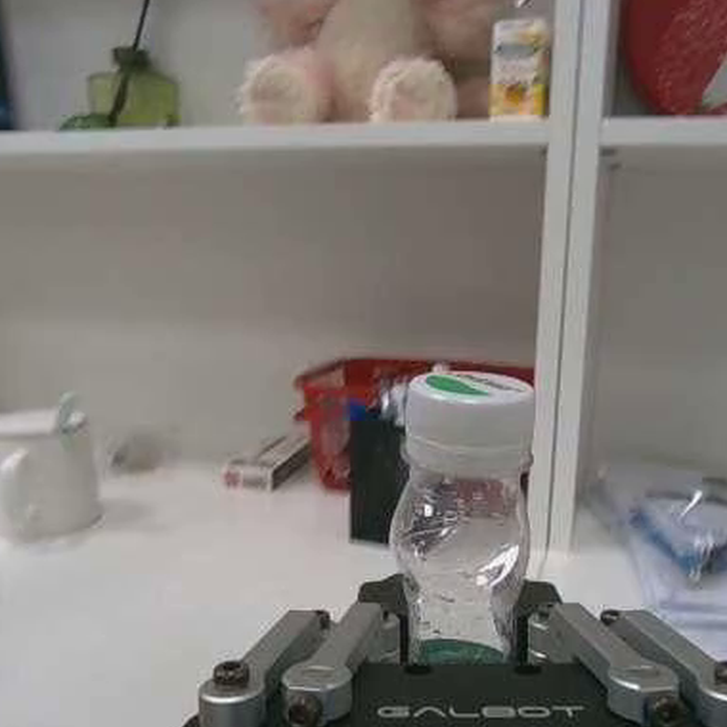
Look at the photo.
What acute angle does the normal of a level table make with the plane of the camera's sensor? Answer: 10°
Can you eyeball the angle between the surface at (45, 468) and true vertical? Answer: 5°
